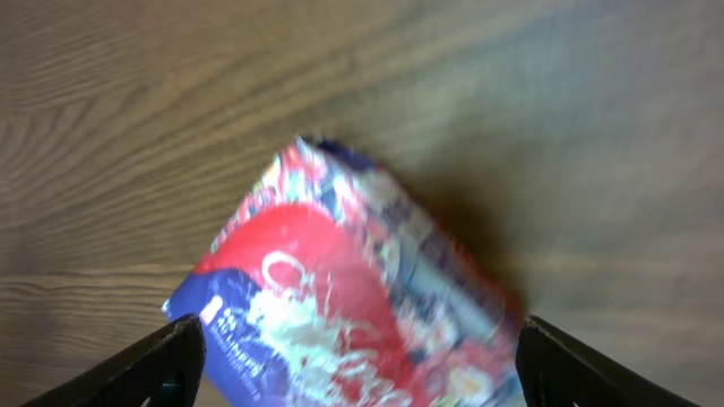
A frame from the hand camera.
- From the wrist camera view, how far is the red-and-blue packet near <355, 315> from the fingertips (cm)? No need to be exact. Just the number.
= 4
